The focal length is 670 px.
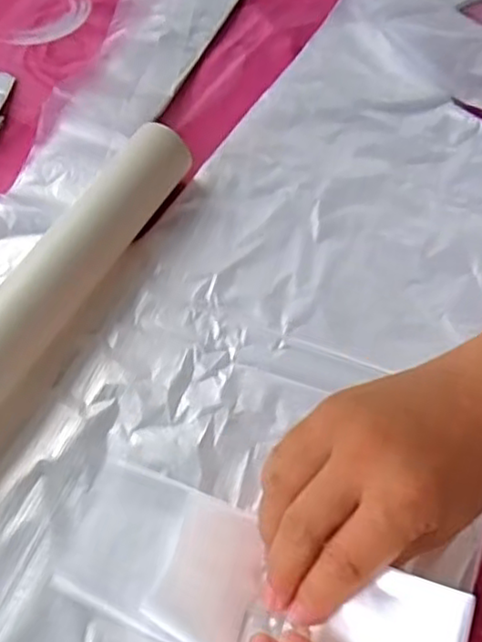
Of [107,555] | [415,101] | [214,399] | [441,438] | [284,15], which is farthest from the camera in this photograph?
[284,15]

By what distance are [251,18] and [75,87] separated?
0.506ft

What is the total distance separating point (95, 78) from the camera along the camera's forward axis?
1.454 ft

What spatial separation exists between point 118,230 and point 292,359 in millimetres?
125

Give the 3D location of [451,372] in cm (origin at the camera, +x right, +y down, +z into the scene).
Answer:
(8.7, 2.1, 29.5)

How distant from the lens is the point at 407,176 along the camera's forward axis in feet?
1.38

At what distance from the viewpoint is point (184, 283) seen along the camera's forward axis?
14.80 inches

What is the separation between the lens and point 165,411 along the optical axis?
33.5cm

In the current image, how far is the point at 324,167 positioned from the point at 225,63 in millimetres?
125

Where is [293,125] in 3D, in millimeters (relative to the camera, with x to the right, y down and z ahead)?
(33, -127, 438)

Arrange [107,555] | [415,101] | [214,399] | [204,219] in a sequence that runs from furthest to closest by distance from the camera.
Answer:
[415,101] → [204,219] → [214,399] → [107,555]

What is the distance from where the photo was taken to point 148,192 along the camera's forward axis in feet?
1.29

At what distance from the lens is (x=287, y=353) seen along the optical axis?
0.35 meters

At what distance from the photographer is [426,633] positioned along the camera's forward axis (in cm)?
25.2

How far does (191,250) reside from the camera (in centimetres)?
38.8

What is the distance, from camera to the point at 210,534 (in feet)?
0.98

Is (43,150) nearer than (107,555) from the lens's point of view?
No

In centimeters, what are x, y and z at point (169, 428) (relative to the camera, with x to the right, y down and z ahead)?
(-3.6, 5.3, 33.2)

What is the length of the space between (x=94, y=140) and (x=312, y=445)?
0.25 meters

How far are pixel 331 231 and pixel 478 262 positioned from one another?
0.08 metres

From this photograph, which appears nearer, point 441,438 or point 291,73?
point 441,438

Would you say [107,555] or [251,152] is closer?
[107,555]

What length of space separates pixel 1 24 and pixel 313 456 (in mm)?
422
